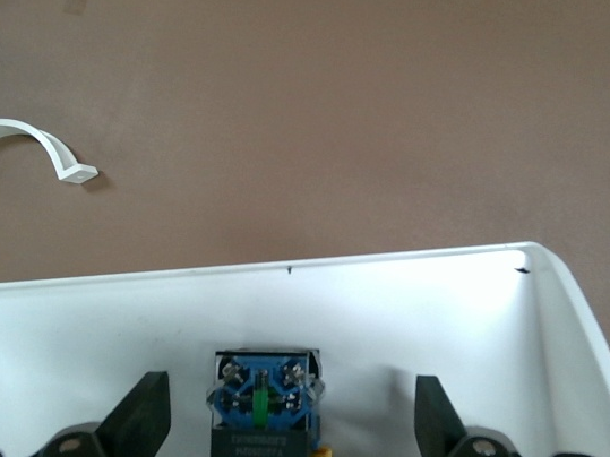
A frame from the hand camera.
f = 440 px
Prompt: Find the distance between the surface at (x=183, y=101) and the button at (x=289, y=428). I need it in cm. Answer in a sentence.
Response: The real-world distance between the surface at (x=183, y=101) and the button at (x=289, y=428) is approximately 36.6 centimetres.

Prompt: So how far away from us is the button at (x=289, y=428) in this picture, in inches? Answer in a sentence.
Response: The camera sees the button at (x=289, y=428) at a depth of 5.9 inches.

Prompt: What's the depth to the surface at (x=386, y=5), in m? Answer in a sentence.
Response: The estimated depth of the surface at (x=386, y=5) from the camera is 0.416 metres.

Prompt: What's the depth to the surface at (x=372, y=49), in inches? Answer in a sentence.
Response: Along the camera's viewing axis, the surface at (x=372, y=49) is 16.2 inches out.

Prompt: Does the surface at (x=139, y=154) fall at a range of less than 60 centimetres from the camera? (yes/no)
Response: yes

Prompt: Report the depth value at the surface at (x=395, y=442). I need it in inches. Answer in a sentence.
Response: Measured from the camera, the surface at (x=395, y=442) is 6.9 inches away.

